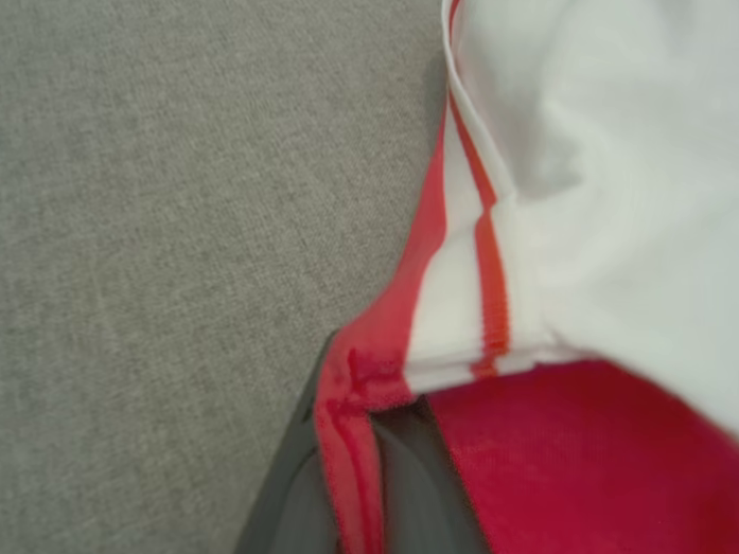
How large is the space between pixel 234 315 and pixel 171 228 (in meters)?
0.029

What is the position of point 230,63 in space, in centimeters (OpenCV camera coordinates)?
(-4.4, -6.7, 16.4)

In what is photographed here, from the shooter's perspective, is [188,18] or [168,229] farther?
[188,18]

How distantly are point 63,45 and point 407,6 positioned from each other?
4.81 inches

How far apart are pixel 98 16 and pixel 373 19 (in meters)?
0.094

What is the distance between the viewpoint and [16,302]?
108 mm

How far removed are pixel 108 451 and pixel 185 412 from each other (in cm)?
1.5

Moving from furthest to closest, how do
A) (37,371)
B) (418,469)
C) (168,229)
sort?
1. (168,229)
2. (37,371)
3. (418,469)

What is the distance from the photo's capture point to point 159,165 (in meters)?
0.135

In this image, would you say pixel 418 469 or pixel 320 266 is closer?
pixel 418 469

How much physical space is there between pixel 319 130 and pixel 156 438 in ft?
0.313

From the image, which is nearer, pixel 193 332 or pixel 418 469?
pixel 418 469

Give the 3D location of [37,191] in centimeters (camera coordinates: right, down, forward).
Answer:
(-8.2, -2.1, 12.5)

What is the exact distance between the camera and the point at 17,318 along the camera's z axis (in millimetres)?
106

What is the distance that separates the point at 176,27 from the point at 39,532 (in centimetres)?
15.3

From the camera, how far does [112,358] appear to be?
104mm

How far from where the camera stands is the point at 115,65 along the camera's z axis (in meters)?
0.156

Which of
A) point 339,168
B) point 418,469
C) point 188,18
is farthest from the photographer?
point 188,18

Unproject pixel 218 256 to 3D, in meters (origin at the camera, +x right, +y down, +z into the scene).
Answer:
(-0.035, -0.005, 0.121)

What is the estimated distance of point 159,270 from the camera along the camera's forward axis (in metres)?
0.117

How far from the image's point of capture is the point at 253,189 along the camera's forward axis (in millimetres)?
135

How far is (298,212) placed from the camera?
0.435ft

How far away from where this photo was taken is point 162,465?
0.306 ft
